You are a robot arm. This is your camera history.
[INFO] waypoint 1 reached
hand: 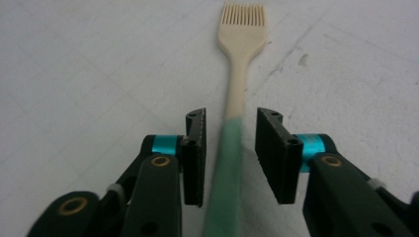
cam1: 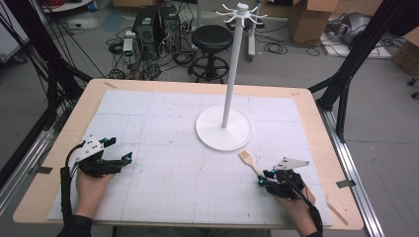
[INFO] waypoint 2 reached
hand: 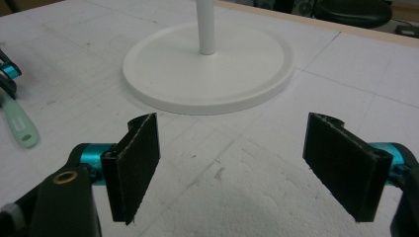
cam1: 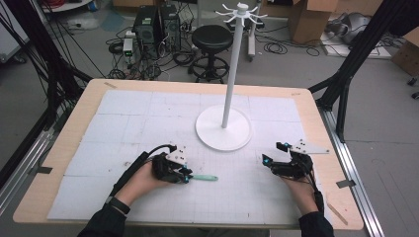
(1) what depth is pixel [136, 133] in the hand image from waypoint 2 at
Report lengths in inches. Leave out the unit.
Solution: 3.2
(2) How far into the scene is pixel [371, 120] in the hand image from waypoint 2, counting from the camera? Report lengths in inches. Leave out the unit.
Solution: 7.3
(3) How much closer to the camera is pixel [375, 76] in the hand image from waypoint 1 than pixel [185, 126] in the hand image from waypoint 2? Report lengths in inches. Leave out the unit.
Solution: 2.5
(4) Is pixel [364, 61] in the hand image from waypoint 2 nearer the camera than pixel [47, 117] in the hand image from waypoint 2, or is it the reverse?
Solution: pixel [47, 117] in the hand image from waypoint 2
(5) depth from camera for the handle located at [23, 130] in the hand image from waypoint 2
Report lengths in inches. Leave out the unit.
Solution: 7.6
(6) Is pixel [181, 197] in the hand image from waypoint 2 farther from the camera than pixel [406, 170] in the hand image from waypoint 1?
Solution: yes
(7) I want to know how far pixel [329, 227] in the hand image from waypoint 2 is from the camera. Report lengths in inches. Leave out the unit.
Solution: 4.9
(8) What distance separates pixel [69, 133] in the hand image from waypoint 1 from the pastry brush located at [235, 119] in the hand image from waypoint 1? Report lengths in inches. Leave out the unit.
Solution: 3.6
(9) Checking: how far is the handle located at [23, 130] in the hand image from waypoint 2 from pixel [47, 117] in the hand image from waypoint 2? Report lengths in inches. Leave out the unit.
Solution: 0.9
